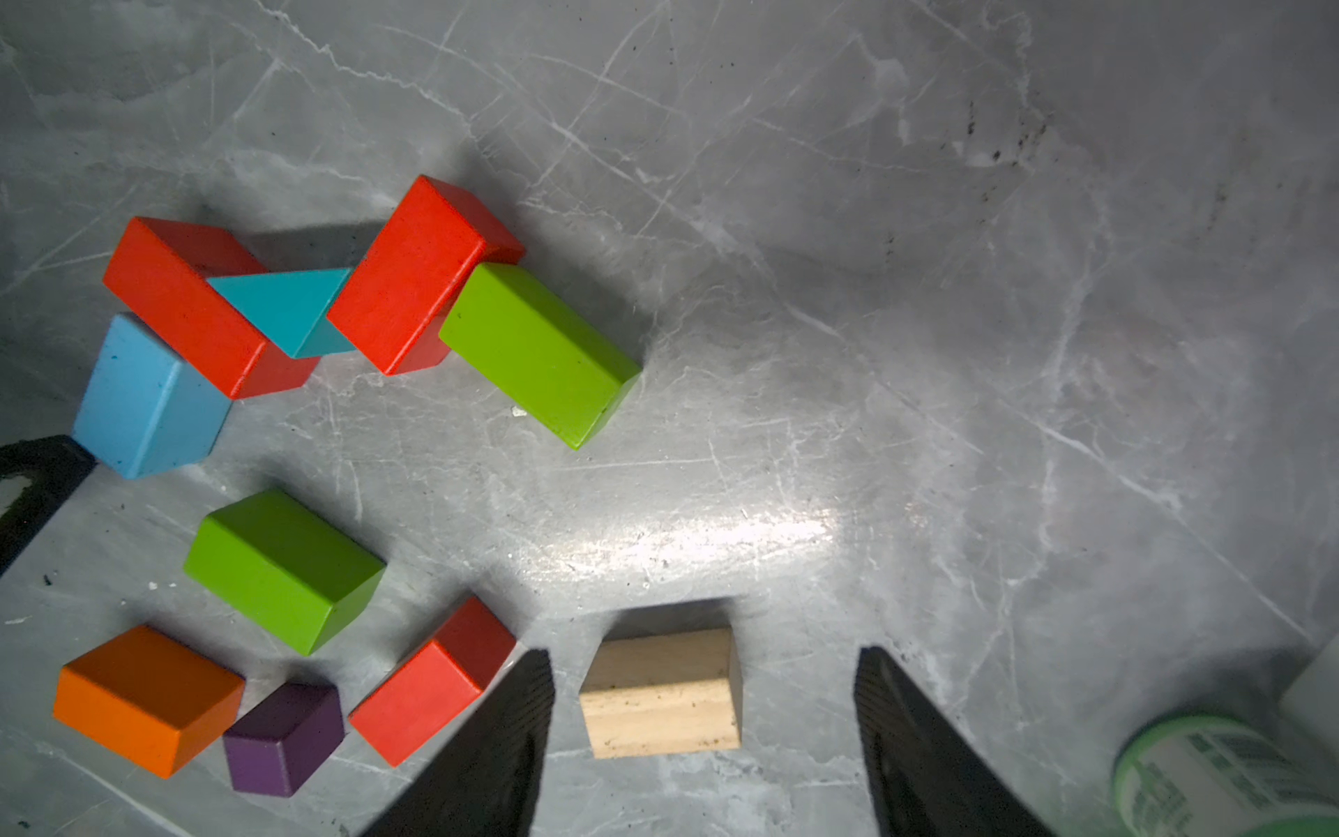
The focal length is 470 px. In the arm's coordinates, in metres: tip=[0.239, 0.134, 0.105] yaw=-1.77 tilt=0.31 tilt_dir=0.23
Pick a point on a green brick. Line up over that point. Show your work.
Green brick: at (276, 562)
Where the gripper would land: (716, 498)
Error right in the picture: about -0.174 m
Error up in the picture: about -0.024 m
Picture right, in the arm's axes = (cos(yaw), sin(yaw)) = (cos(-1.77), sin(-1.77)) = (-0.198, -0.980)
Picture up, in the arm's axes = (-sin(yaw), cos(yaw)) = (0.980, -0.198)
Move = error right * picture right + error up * picture up = -0.174 * (-0.198, -0.980) + (-0.024) * (0.980, -0.198) = (0.011, 0.175) m
Goal = tip + move = (0.239, 0.134) + (0.011, 0.175) = (0.250, 0.309) m
Distance to move = sqrt(0.011^2 + 0.175^2) = 0.175 m
Lined up already (within 0.02 m)? 0.175 >= 0.02, so no
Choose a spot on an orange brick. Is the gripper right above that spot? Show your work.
Orange brick: at (150, 699)
Where the gripper would land: (716, 498)
Error right in the picture: about -0.256 m
Error up in the picture: about -0.096 m
Picture right, in the arm's axes = (cos(yaw), sin(yaw)) = (cos(-1.77), sin(-1.77)) = (-0.198, -0.980)
Picture up, in the arm's axes = (-sin(yaw), cos(yaw)) = (0.980, -0.198)
Move = error right * picture right + error up * picture up = -0.256 * (-0.198, -0.980) + (-0.096) * (0.980, -0.198) = (-0.043, 0.270) m
Goal = tip + move = (0.239, 0.134) + (-0.043, 0.270) = (0.196, 0.404) m
Distance to move = sqrt((-0.043)^2 + 0.270^2) = 0.273 m
Lined up (within 0.02 m)? 0.273 >= 0.02, so no
